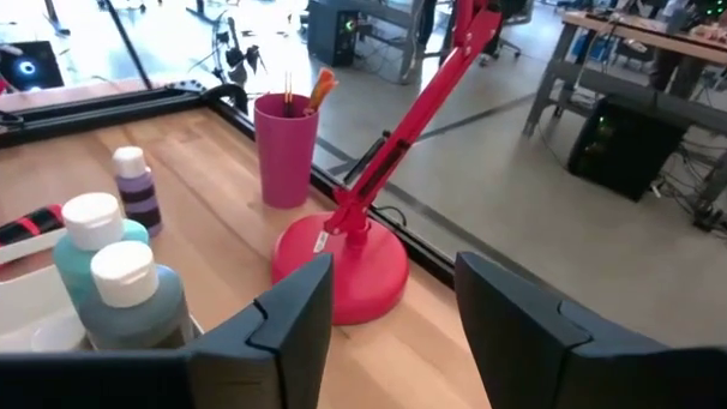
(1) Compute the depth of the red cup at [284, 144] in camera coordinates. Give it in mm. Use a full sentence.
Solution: Relative to the camera, the red cup at [284, 144] sits at a depth of 451 mm.
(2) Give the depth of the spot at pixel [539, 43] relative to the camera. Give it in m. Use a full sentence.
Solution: The depth of the spot at pixel [539, 43] is 4.379 m.
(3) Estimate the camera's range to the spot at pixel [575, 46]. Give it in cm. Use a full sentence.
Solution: The estimated depth of the spot at pixel [575, 46] from the camera is 263.7 cm.
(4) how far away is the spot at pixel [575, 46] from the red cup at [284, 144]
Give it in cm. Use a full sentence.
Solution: The distance from the red cup at [284, 144] to the spot at pixel [575, 46] is 285.8 cm.
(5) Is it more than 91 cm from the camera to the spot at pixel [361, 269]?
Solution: no
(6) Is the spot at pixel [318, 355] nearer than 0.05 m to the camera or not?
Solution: no
